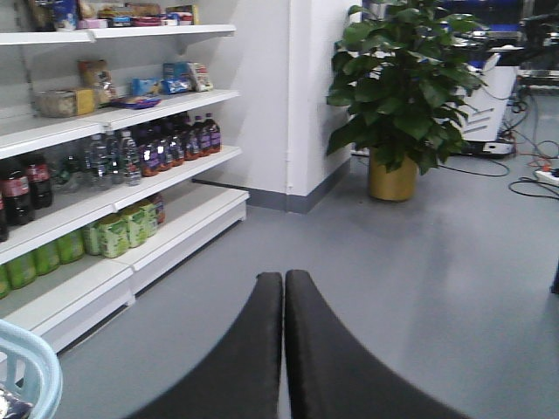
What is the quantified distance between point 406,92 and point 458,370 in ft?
5.034

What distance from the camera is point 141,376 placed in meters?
1.360

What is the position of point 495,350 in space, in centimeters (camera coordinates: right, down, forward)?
(74.4, 53.2, 148.9)

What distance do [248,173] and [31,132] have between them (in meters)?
1.403

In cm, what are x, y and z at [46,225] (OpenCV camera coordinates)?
(-76.0, 9.9, 143.1)

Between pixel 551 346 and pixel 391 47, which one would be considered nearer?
pixel 551 346

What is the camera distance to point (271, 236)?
2.270 metres

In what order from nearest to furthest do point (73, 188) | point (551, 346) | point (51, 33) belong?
1. point (51, 33)
2. point (551, 346)
3. point (73, 188)

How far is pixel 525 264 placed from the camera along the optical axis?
2.036m

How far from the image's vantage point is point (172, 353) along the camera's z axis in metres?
1.462

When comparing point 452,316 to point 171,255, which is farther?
point 171,255

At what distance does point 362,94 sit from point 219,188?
3.130 ft

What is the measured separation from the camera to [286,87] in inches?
92.41

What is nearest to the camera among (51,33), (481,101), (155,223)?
(51,33)

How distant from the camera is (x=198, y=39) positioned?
2.409m

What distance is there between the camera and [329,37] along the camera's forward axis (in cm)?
244.8

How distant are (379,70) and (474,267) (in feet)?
4.003

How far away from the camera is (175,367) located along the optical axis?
1.401 metres

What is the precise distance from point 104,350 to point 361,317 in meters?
0.920

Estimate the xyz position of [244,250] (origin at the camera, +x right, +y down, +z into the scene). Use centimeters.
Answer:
(-16.8, 27.4, 212.8)

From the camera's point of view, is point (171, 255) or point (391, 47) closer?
point (171, 255)

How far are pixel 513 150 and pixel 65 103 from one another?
3.517 meters

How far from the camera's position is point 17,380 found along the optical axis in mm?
368
